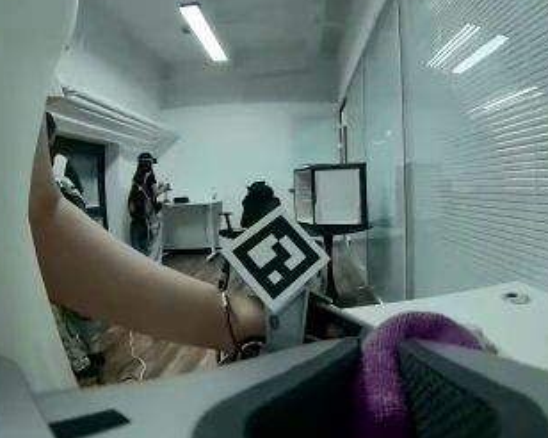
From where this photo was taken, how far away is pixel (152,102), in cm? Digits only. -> 446.8
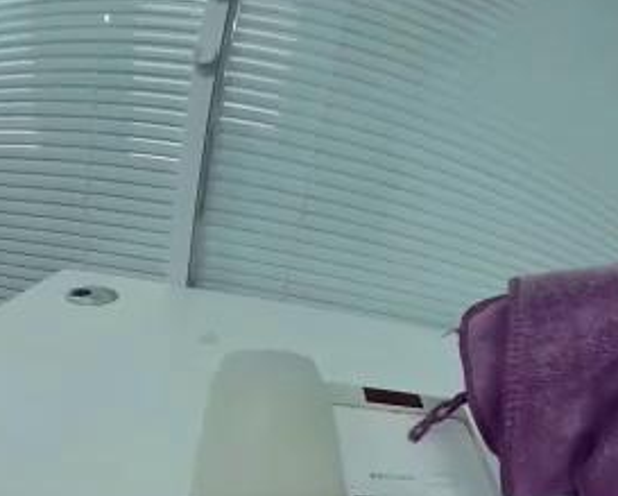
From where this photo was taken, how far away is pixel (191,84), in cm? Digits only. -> 45.4
